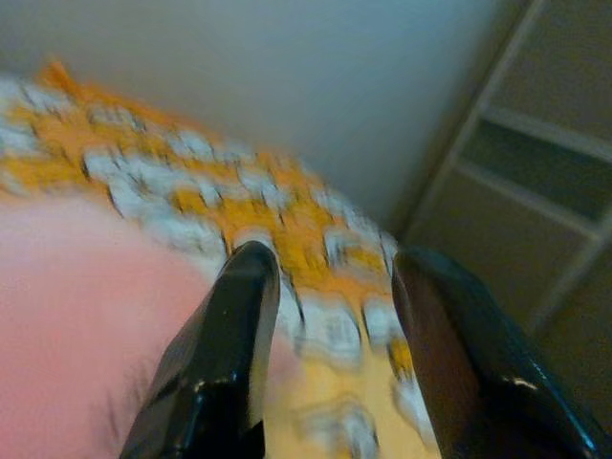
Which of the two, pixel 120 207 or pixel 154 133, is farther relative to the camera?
pixel 154 133

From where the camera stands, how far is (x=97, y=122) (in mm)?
845

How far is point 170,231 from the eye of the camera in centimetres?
58.3

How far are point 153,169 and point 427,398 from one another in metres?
0.758

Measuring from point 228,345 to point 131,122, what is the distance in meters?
0.980

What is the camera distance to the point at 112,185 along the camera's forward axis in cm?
63.8

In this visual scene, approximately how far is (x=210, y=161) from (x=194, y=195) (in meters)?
0.196

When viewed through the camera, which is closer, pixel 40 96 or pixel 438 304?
pixel 438 304

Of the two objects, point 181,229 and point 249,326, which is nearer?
point 249,326

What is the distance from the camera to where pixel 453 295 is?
0.073 metres

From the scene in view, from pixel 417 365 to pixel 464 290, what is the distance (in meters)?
0.027

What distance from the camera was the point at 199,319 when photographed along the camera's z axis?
0.071 m

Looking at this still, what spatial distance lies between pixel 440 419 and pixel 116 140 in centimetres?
87.5

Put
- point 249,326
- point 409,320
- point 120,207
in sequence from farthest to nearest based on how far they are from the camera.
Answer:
point 120,207 > point 409,320 > point 249,326

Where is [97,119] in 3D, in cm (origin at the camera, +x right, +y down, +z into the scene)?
(-45.5, -24.3, 86.4)

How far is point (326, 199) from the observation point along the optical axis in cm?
93.8

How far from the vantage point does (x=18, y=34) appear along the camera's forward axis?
2.982 feet

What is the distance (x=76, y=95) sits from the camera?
945 millimetres

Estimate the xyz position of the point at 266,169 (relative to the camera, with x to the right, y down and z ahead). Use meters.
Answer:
(-0.094, -0.151, 1.009)

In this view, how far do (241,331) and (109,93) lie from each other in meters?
1.134

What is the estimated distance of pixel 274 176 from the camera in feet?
3.213

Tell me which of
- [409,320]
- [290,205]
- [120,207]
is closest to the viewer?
[409,320]

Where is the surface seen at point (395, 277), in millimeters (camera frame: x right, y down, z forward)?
(25, 13, 106)
